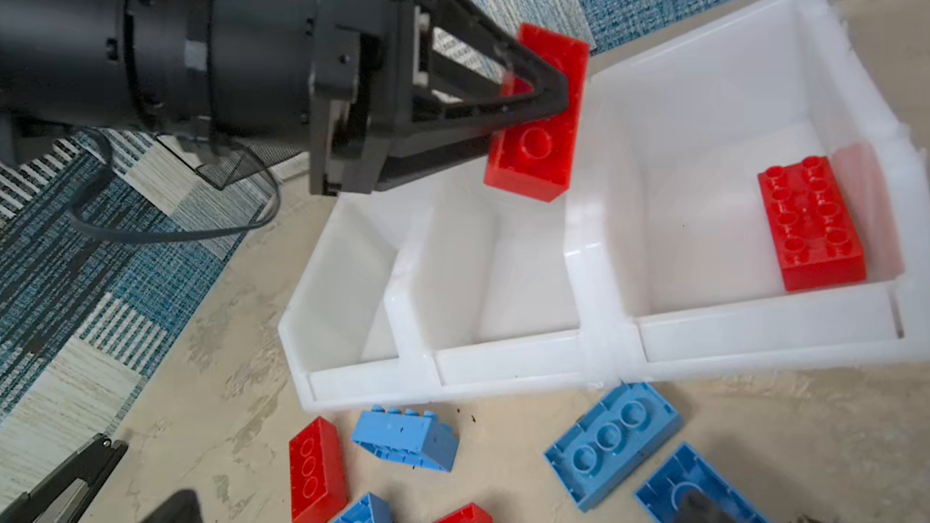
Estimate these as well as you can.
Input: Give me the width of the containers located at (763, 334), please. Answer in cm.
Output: 18.1 cm or so.
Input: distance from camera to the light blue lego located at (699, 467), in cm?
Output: 20.6 cm.
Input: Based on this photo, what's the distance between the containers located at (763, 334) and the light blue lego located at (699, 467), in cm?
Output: 5.9 cm or so.
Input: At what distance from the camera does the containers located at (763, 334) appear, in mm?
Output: 200 mm, roughly.
